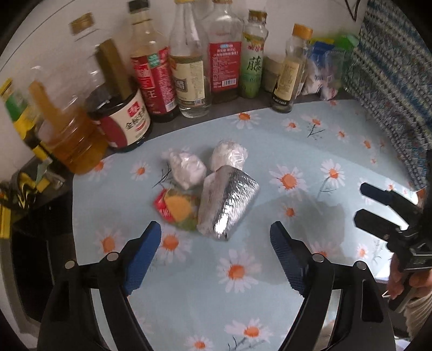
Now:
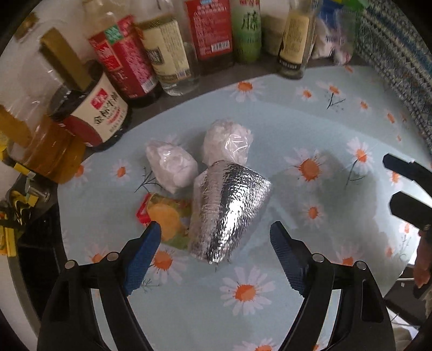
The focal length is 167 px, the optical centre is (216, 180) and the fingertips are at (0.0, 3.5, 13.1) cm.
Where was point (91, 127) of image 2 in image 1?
[122, 130]
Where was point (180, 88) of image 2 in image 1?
[193, 113]
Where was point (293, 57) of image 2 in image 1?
[283, 95]
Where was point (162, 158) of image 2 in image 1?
[183, 160]
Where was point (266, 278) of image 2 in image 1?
[254, 260]
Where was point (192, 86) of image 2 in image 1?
[203, 112]
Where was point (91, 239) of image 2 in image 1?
[103, 224]
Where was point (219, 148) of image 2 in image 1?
[223, 159]
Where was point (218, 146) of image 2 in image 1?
[223, 158]
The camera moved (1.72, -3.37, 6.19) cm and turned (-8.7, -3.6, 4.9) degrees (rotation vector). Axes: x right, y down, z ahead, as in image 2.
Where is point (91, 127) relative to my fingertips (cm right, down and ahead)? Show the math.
Same point in image 1: (122, 130)
Lens distortion: too large to triangulate
Depth: about 16.6 cm
Right of the camera: about -16.5 cm
Down from the camera: about -7.1 cm
Offset = (right, down, depth) - fingertips = (-16.5, -7.1, 16.6) - (0.0, 3.5, 13.1) = (-16.5, -10.6, 3.5) cm
Would closing now pinch that exact spot? no
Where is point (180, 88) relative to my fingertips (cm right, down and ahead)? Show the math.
Same point in image 1: (193, 113)
Lens distortion: too large to triangulate
Depth: about 21.8 cm
Right of the camera: about -5.4 cm
Down from the camera: about -13.6 cm
Offset = (right, down, depth) - fingertips = (-5.4, -13.6, 21.8) - (0.0, 3.5, 13.1) = (-5.4, -17.1, 8.7) cm
Would closing now pinch that exact spot? no
